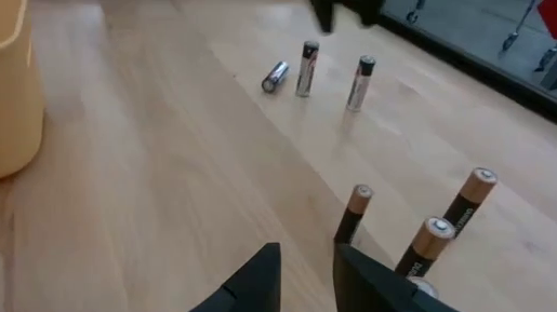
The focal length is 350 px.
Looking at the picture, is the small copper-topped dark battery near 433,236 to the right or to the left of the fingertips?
Right.
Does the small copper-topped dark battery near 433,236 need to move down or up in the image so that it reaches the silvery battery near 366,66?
Up.
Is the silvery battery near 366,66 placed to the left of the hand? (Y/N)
N.
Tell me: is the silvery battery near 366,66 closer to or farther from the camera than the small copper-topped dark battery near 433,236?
Farther.
